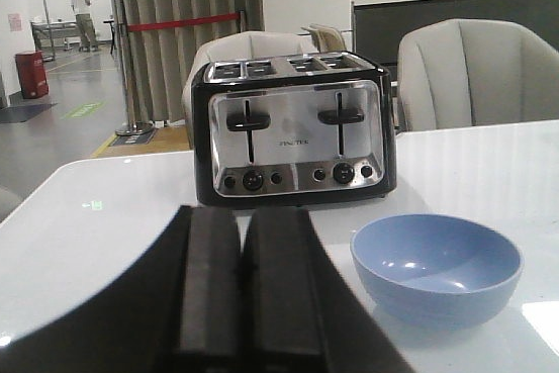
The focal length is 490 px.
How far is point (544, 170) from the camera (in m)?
0.715
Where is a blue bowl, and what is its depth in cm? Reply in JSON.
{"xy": [438, 271], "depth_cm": 46.7}
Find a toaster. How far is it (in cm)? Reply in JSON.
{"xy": [294, 129], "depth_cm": 62.6}
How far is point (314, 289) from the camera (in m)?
0.085
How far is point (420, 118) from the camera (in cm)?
134.3
